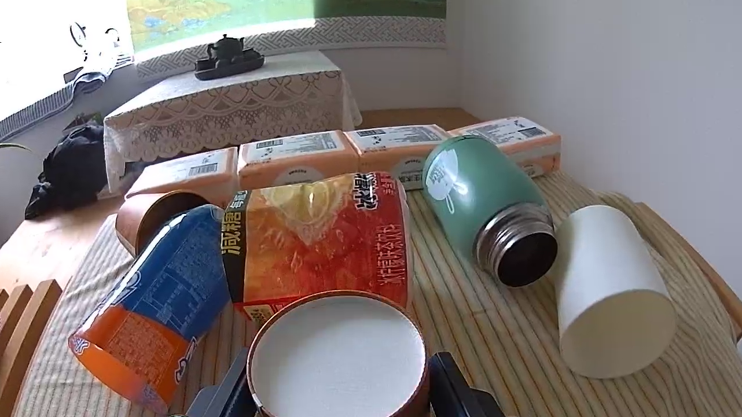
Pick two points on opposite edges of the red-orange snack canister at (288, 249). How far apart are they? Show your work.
Actual size ≈ 9.5 cm
Opposite edges: (222, 256), (405, 237)
Size in pixels = sqrt((405 - 222)^2 + (256 - 237)^2) = 184 px
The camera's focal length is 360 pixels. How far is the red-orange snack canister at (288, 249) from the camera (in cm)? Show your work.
Depth = focal length * actual size / size in pixels = 360 * 9.5 / 184 = 18.6 cm
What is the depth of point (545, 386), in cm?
17.7
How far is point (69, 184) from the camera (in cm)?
103.2
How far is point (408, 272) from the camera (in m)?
0.179
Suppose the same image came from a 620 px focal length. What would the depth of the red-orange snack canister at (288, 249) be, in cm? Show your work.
Depth = focal length * actual size / size in pixels = 620 * 9.5 / 184 = 32.0 cm
